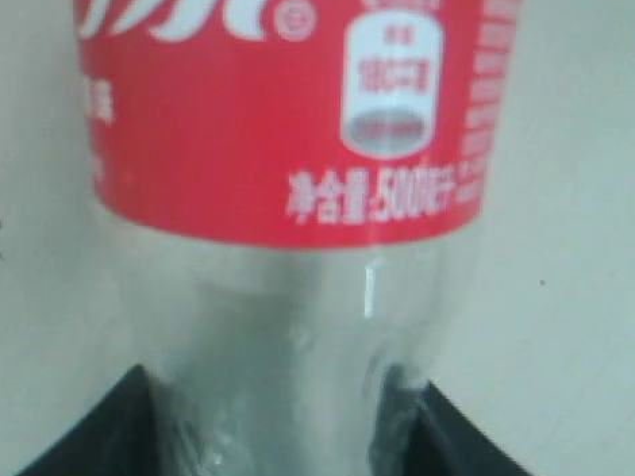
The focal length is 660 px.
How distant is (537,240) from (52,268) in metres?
0.102

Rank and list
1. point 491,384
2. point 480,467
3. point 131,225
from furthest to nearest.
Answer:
point 491,384 → point 131,225 → point 480,467

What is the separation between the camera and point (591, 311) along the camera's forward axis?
0.488 feet

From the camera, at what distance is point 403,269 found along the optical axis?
0.142m

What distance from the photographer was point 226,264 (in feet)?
0.429

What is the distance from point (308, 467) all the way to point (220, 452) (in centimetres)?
1.1

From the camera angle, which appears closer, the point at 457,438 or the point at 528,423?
the point at 457,438

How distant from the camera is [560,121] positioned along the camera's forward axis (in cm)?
13.7

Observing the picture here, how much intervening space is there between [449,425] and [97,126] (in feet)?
0.277

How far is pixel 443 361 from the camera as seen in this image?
0.149 metres

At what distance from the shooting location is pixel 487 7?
0.423ft

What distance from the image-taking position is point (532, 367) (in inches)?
5.96

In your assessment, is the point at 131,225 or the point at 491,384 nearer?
the point at 131,225

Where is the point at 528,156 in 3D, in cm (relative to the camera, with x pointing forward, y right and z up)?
(13.8, 4.3, 1.7)

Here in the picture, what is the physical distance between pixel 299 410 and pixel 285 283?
38 millimetres

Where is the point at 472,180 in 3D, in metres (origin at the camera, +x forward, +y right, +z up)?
(0.139, 0.032, 0.012)

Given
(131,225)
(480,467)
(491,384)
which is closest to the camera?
(480,467)

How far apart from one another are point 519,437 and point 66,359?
4.06 inches

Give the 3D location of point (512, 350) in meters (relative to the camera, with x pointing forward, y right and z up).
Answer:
(0.150, 0.043, -0.025)

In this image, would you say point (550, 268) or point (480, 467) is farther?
point (550, 268)

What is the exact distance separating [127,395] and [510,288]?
0.284 ft

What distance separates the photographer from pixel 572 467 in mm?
159

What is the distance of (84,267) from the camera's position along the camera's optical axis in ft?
0.449
